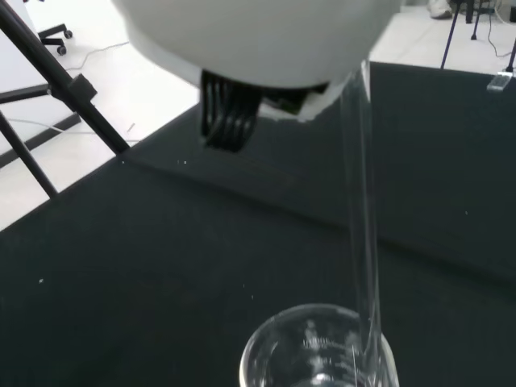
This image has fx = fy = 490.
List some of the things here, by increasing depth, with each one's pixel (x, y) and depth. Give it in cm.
- clear glass beaker: [314, 344]; 25.2 cm
- clear plastic piece: [501, 81]; 59.7 cm
- office chair: [44, 35]; 356.4 cm

